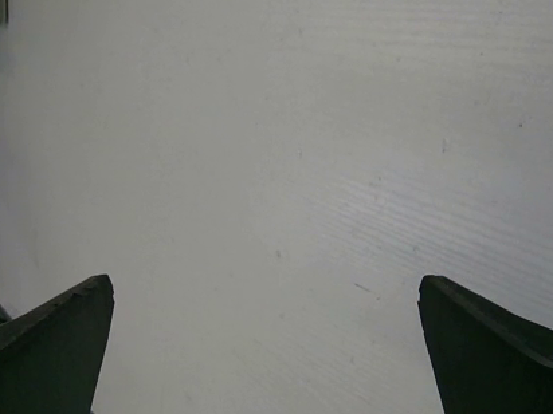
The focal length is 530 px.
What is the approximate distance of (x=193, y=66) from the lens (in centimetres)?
35.6

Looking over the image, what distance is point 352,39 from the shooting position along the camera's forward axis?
26.4 centimetres

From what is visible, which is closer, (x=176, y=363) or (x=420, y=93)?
(x=420, y=93)

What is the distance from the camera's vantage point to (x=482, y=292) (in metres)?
0.23

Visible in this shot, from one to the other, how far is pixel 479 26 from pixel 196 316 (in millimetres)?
274

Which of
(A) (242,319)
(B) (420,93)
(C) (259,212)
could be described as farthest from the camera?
(A) (242,319)

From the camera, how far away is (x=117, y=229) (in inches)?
18.11

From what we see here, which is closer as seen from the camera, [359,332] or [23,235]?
[359,332]

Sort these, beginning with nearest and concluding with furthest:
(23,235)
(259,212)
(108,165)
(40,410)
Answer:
(40,410) → (259,212) → (108,165) → (23,235)

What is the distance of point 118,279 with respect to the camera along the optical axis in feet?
1.54

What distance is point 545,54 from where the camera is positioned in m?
0.20

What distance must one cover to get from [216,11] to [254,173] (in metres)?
0.11

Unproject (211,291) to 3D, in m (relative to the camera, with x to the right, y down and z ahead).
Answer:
(-0.046, 0.060, 0.373)

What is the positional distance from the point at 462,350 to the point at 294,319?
0.681ft

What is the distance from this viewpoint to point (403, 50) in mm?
245

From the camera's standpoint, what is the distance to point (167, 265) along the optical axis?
412 mm

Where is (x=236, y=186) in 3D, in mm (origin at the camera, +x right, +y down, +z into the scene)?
(-26, -13, 340)

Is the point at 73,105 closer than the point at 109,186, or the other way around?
the point at 109,186

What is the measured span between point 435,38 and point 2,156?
585mm

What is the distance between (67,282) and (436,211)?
43.2cm

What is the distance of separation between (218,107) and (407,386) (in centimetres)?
20.2

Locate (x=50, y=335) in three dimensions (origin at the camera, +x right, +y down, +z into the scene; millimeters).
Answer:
(-46, 26, 106)

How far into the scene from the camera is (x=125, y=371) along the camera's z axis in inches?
19.02
